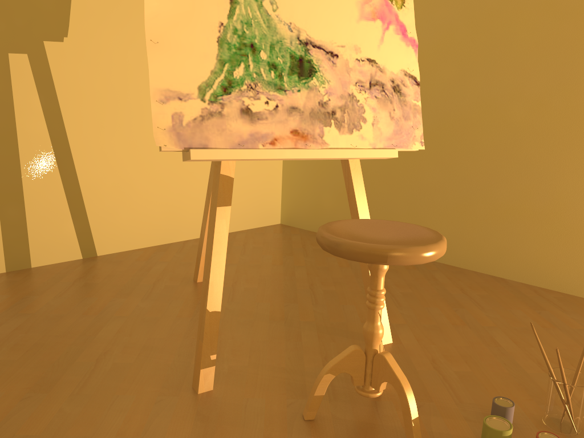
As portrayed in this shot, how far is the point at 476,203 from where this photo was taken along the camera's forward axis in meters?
2.89

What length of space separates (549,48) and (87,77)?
2.40 metres

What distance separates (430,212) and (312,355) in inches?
62.2

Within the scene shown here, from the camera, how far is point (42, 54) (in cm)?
255

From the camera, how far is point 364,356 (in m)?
1.42

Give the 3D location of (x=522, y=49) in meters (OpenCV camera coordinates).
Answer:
(1.20, -0.88, 2.63)

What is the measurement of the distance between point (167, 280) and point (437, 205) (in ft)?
5.38

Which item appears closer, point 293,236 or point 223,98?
point 223,98

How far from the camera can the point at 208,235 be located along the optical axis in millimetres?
1600

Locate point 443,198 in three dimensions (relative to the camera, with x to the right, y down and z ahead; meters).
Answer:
(0.91, -0.12, 3.03)

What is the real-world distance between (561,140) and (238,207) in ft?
6.89

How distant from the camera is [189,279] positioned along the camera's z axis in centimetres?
261

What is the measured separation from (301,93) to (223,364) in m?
0.96

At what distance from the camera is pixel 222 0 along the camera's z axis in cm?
153

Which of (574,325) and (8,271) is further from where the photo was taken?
(8,271)

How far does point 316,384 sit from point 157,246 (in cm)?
202

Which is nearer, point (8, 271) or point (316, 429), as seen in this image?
point (316, 429)

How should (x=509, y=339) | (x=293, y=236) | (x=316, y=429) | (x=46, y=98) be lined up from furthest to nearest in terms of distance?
(x=293, y=236)
(x=46, y=98)
(x=509, y=339)
(x=316, y=429)

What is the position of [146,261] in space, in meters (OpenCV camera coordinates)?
(-0.83, 0.24, 2.88)

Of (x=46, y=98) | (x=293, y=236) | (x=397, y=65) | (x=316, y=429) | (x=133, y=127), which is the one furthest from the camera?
(x=293, y=236)

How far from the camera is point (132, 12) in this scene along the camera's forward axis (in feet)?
9.34

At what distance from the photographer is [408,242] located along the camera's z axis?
4.34 feet

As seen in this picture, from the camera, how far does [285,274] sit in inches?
108
